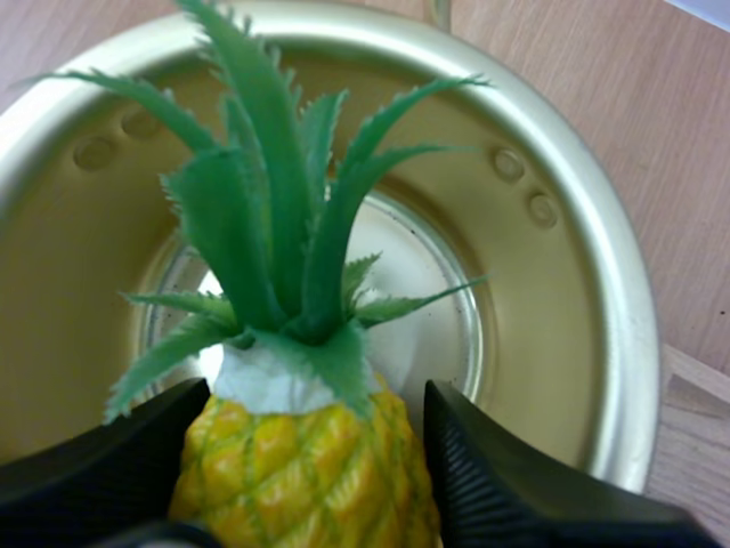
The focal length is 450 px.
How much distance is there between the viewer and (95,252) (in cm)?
13.0

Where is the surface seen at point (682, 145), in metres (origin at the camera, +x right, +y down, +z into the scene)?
(0.133, -0.056, 0.186)

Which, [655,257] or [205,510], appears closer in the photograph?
[205,510]

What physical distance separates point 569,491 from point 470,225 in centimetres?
10.0

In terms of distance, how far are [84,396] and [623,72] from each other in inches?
9.38

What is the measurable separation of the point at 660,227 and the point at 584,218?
0.104 metres

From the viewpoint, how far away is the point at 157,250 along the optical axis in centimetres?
15.3

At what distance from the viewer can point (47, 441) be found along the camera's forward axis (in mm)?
113

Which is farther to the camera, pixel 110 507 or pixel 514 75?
pixel 514 75

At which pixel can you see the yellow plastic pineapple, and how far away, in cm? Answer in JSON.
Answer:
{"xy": [306, 481], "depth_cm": 7.6}

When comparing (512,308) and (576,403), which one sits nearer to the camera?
(576,403)

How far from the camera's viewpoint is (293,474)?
0.077 m

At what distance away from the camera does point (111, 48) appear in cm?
10.3

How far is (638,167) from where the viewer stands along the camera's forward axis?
184 mm

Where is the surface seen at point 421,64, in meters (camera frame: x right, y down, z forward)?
(0.013, -0.051, 0.106)

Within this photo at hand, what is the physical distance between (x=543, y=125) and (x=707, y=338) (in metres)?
0.132

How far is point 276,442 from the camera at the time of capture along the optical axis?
8.0 cm

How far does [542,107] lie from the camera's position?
0.104m
